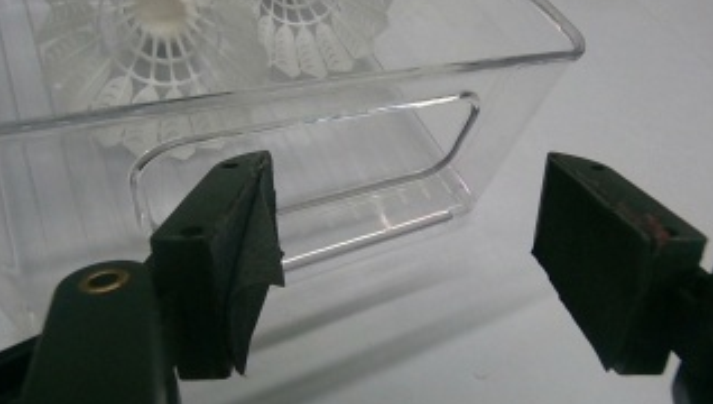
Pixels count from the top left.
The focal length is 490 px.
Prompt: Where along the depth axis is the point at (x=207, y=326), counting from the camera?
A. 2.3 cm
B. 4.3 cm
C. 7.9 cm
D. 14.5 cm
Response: C. 7.9 cm

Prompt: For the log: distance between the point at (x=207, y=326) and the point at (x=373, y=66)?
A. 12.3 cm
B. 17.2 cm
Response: B. 17.2 cm

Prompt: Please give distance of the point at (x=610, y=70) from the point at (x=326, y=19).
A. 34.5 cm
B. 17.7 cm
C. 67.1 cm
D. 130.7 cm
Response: B. 17.7 cm

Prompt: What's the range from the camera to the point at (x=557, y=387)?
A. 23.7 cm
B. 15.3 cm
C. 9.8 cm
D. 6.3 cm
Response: B. 15.3 cm

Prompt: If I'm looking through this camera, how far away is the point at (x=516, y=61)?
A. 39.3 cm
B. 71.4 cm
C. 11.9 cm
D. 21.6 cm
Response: C. 11.9 cm

